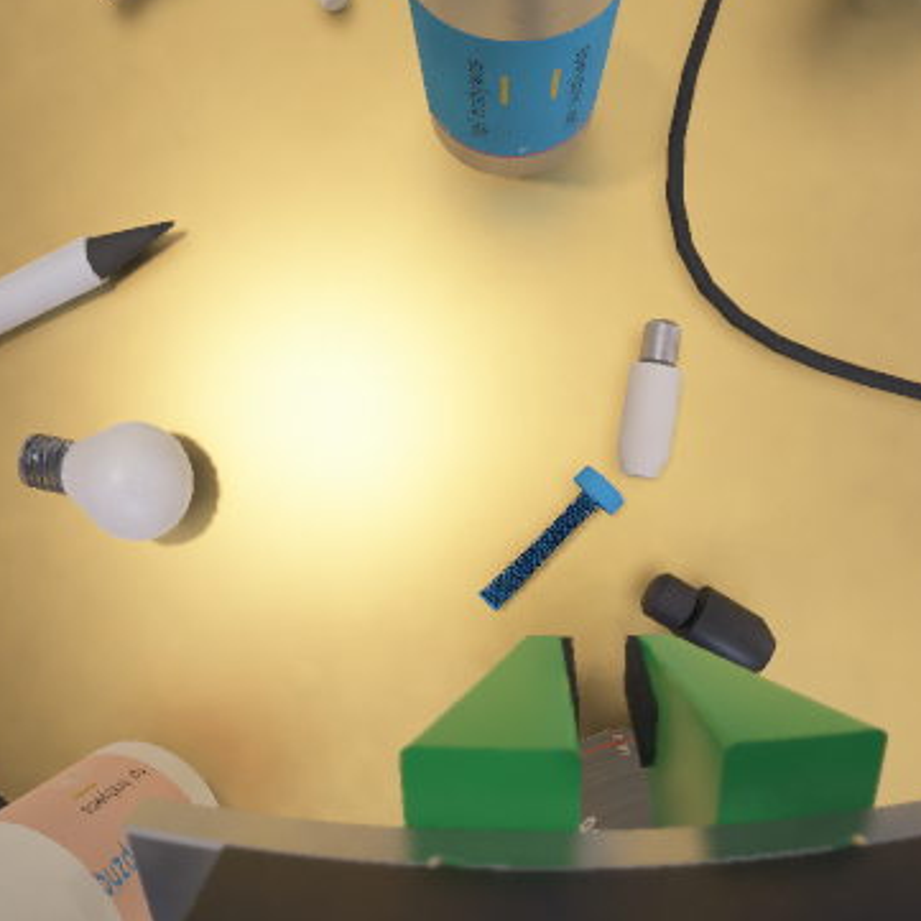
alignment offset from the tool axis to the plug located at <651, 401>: Right 22 mm and up 28 mm
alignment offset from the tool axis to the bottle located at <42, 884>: Left 117 mm and down 65 mm
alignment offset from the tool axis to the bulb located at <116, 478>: Left 122 mm and up 11 mm
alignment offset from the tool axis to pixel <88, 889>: Left 111 mm and down 71 mm
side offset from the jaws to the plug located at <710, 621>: Right 38 mm
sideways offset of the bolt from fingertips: Left 5 mm
